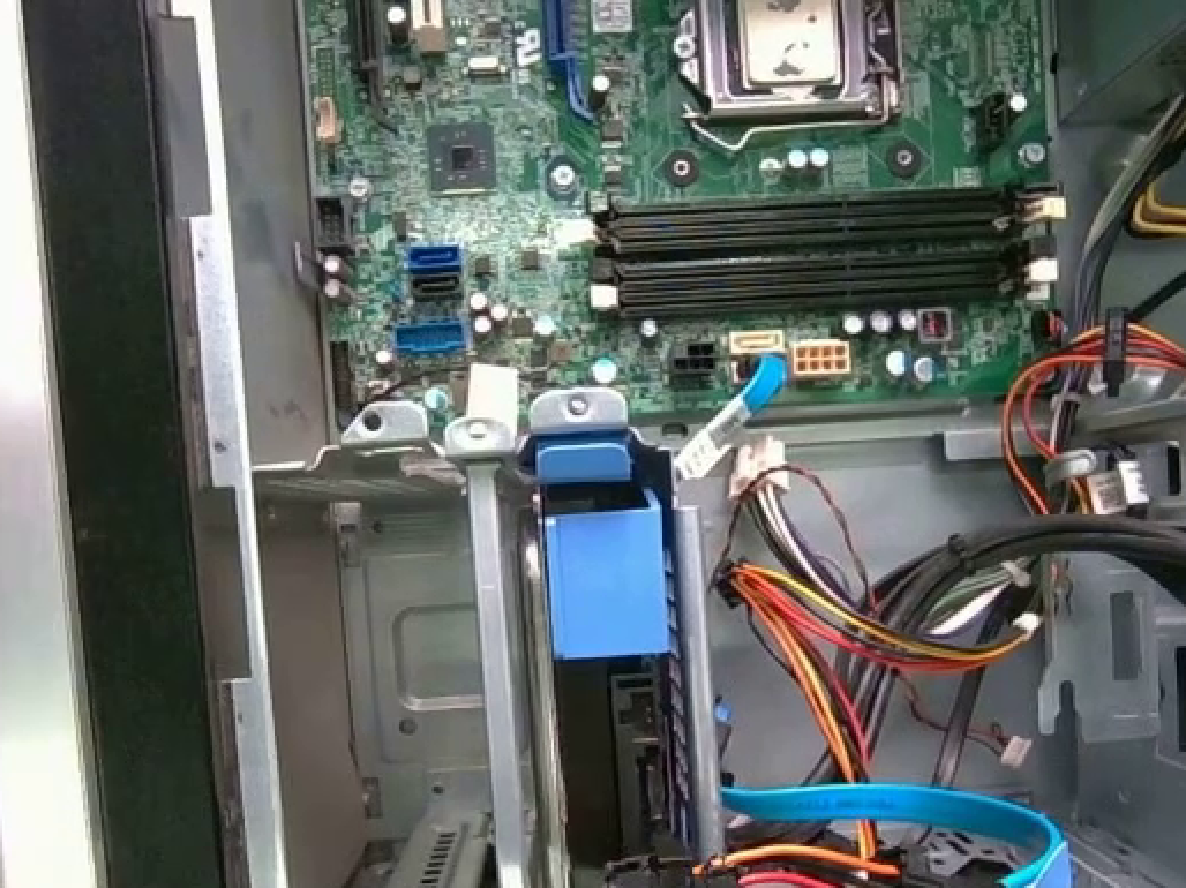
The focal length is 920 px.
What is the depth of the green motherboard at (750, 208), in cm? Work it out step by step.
Real span ≈ 23.7 cm
Opposite edges: (317, 208), (1053, 208)
Span in pixels = 1053 - 317 = 736 px
Depth = focal length × real span / span in pixels = 920 × 23.7 / 736 = 29.6 cm
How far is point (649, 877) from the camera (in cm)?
16.1
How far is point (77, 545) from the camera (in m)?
0.145
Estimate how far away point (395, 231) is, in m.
0.298
